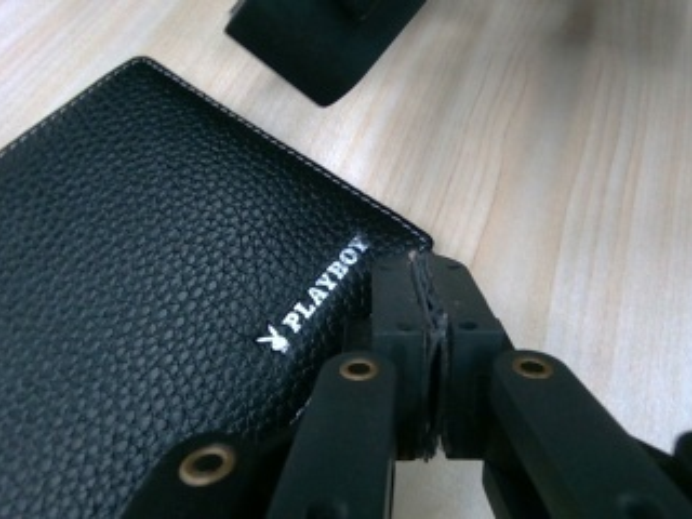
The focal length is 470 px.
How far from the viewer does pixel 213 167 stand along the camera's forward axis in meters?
0.128

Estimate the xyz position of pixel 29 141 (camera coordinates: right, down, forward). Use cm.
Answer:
(-8.4, -3.1, 13.1)

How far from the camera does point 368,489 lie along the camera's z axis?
4.8cm

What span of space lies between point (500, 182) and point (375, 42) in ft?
0.203

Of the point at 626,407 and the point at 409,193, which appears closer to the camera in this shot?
the point at 626,407

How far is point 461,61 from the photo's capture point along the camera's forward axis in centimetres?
14.7

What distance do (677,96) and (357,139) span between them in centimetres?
10.2

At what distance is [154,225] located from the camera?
0.120 metres

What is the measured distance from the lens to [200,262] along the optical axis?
0.116 m

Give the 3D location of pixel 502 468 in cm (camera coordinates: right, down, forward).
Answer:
(2.4, 3.1, 6.9)

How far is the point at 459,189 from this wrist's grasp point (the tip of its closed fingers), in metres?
0.034

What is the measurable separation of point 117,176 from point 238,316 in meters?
0.052

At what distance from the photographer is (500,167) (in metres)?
0.131

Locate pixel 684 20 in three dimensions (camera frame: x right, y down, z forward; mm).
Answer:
(116, -82, 152)

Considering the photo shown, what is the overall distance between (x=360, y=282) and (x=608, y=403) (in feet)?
0.210

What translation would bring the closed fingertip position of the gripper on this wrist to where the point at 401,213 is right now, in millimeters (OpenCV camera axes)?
(-3, -20, 14)

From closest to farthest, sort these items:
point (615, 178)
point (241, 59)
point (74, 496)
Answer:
point (74, 496) < point (615, 178) < point (241, 59)

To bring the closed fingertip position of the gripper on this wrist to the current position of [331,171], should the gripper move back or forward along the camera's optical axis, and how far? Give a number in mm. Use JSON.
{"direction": "forward", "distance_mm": 20}

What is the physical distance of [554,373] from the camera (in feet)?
0.212

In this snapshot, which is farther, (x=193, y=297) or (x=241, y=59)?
(x=241, y=59)

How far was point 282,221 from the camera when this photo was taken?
0.395 feet

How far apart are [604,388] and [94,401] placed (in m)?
0.114

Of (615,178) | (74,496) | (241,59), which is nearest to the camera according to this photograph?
(74,496)

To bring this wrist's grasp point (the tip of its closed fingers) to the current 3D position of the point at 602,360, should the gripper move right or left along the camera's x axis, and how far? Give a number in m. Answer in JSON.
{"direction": "right", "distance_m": 0.044}

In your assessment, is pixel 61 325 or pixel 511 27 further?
pixel 511 27

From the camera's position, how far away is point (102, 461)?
99 mm

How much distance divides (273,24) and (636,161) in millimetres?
109
